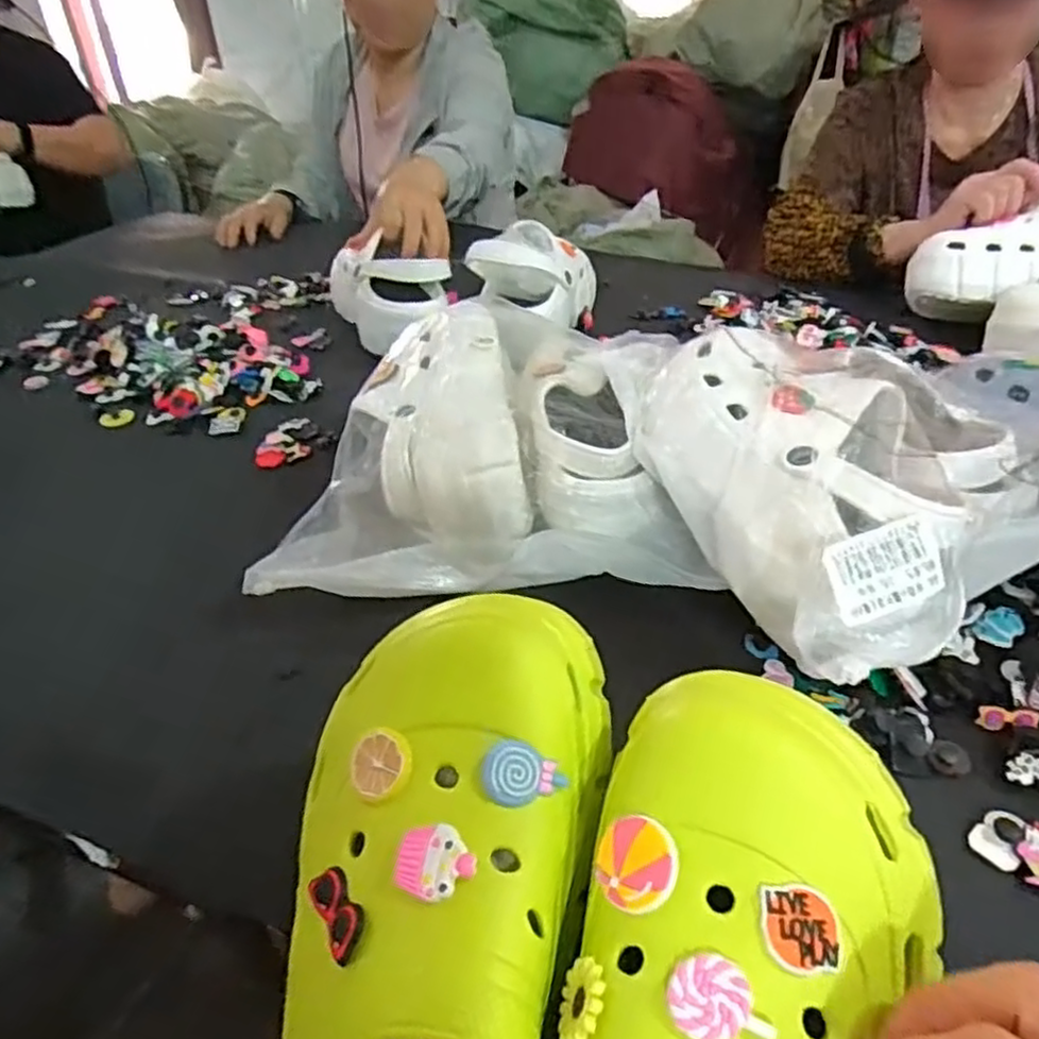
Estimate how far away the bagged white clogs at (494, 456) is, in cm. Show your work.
Opposite edges: (241, 590), (723, 580)
Real size ≈ 36.1 cm
Apparent size = sqrt((723 - 241)^2 + (590 - 580)^2) = 482 px
Focal length ≈ 740 px
Depth = focal length * real size / apparent size = 740 * 36.1 / 482 = 55.4 cm
